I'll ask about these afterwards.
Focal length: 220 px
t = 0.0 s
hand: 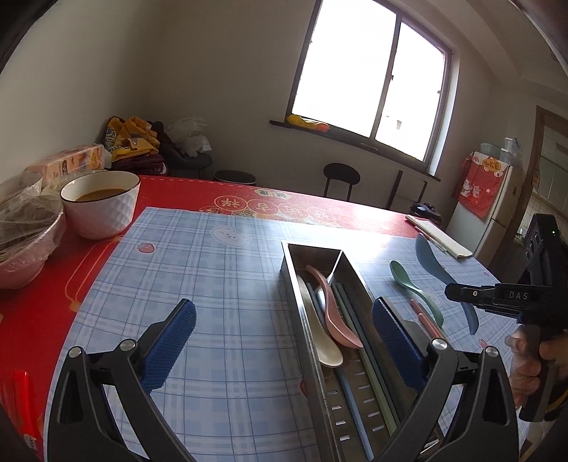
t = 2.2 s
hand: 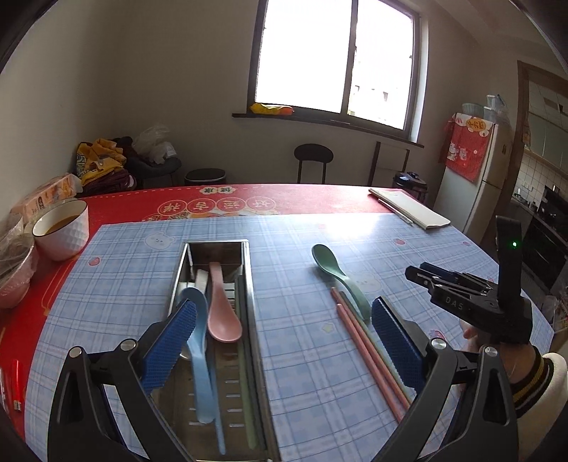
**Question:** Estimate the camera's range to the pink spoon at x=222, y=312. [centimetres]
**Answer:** Approximately 23.1 cm.

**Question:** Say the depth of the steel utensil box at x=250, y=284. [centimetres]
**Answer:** Approximately 24.1 cm.

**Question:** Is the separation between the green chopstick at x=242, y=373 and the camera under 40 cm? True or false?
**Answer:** True.

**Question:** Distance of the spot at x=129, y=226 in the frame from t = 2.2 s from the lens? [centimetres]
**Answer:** Approximately 38.2 cm.

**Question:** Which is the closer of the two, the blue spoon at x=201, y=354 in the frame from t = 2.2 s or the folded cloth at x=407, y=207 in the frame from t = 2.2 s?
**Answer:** The blue spoon.

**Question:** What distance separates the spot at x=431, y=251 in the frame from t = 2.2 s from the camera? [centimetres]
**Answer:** Approximately 40.7 cm.

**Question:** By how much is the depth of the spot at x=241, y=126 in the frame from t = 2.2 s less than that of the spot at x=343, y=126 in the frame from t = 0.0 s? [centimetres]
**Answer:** 21.3 cm.

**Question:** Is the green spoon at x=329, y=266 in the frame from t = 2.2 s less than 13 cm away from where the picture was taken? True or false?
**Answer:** False.

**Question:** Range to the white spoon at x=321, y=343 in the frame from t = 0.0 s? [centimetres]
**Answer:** Approximately 18.9 cm.

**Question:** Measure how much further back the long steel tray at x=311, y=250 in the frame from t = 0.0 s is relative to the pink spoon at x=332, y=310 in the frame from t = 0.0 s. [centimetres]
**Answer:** Approximately 6.6 cm.

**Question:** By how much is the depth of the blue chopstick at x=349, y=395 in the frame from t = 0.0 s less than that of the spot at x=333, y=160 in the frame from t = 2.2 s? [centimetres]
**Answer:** 125.1 cm.

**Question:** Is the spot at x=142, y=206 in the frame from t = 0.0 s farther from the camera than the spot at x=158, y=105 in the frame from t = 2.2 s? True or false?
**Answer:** False.

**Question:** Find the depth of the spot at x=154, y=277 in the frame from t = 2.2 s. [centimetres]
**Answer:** Approximately 27.8 cm.

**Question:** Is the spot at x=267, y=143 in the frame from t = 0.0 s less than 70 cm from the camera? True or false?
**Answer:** False.

